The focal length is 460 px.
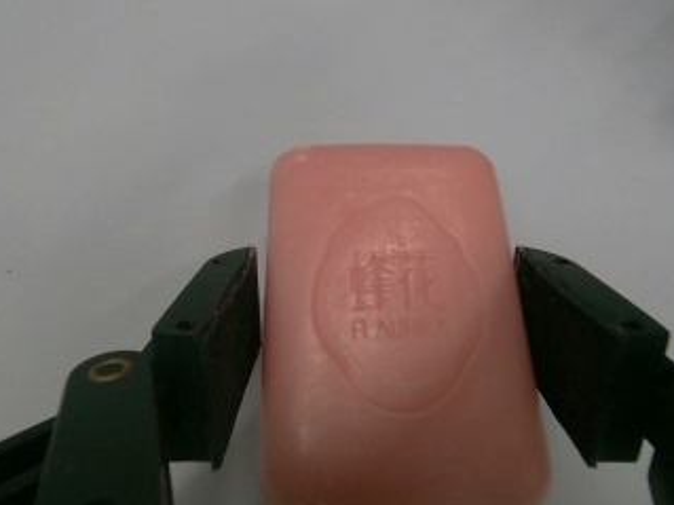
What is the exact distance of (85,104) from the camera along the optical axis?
0.14 metres

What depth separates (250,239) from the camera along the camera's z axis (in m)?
0.12

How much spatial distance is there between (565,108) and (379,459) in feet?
0.42

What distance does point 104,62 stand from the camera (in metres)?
0.15

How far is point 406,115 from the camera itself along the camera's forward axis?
14.3 cm

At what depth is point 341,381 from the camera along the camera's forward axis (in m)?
0.07

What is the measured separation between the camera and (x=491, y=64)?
152 mm

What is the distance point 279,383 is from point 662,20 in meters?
0.18

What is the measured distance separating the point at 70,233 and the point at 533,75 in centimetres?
15.0

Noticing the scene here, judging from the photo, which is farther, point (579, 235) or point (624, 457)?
point (579, 235)

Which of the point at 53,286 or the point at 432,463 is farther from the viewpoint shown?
the point at 53,286

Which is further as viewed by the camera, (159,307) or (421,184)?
(159,307)

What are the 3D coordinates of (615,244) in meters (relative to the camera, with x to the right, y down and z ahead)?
(0.078, -0.002, 0.127)

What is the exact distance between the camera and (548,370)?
3.19 inches

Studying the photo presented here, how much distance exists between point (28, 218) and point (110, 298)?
0.116ft

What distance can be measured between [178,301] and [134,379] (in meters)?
0.02

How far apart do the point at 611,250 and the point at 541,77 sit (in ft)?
0.21

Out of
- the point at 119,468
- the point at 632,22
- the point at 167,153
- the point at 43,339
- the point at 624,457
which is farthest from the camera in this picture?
the point at 632,22

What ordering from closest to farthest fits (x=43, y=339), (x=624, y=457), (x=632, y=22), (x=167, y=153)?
(x=624, y=457), (x=43, y=339), (x=167, y=153), (x=632, y=22)

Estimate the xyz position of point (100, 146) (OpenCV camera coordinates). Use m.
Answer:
(-0.070, -0.031, 0.135)

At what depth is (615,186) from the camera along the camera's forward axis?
135 mm

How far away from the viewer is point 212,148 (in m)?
0.14

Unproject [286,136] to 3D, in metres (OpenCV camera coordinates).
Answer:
(-0.015, -0.035, 0.139)
